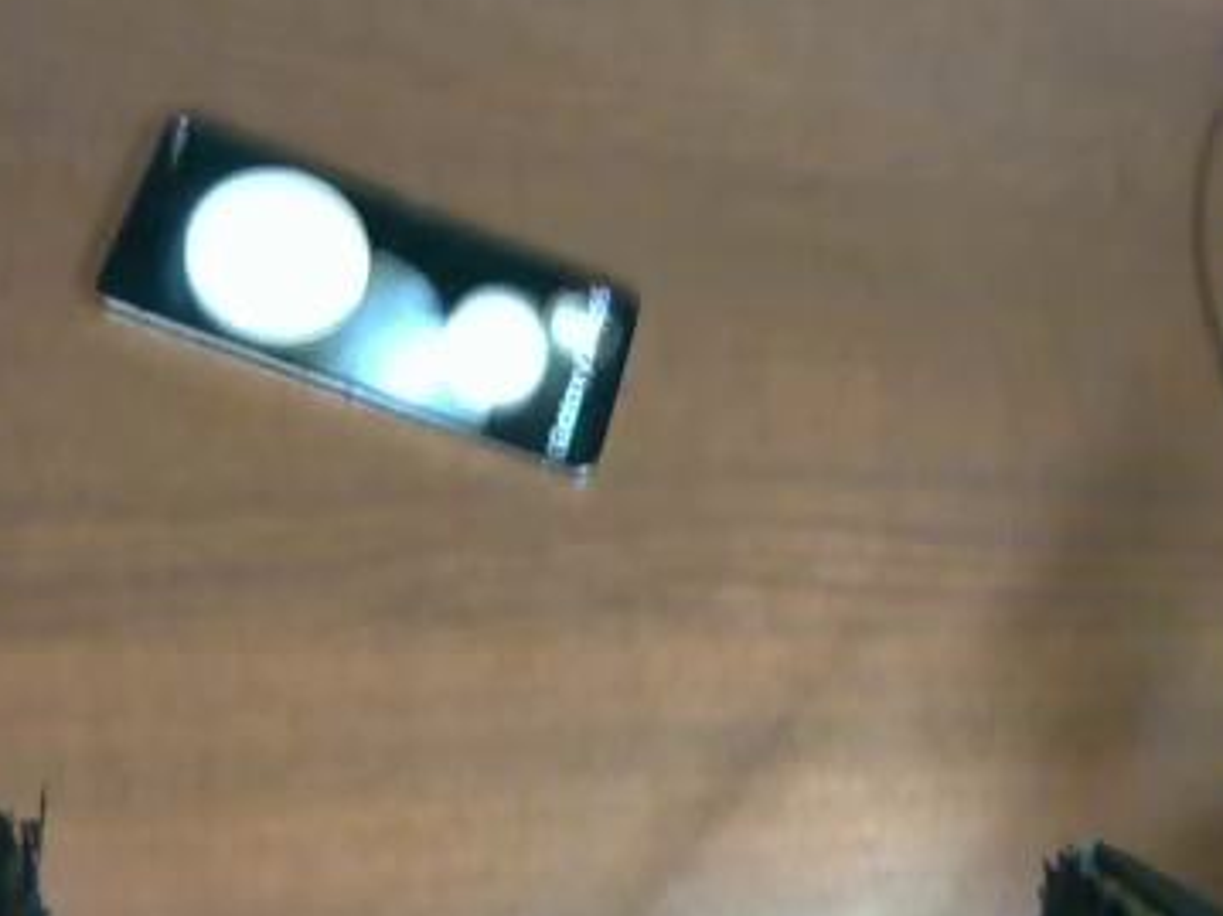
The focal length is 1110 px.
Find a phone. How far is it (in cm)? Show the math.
Pixel: (281, 263)
Edge pixels: (132, 205), (618, 383)
Span in the image = √((618 − 132)² + (383 − 205)²) = 518 px
Real span ≈ 16.3 cm
Depth = focal length × real span ÷ span in the image = 1110 × 16.3 ÷ 518 = 34.9 cm
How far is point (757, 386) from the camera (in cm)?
39.4
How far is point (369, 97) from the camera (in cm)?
37.9
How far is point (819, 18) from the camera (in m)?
0.441
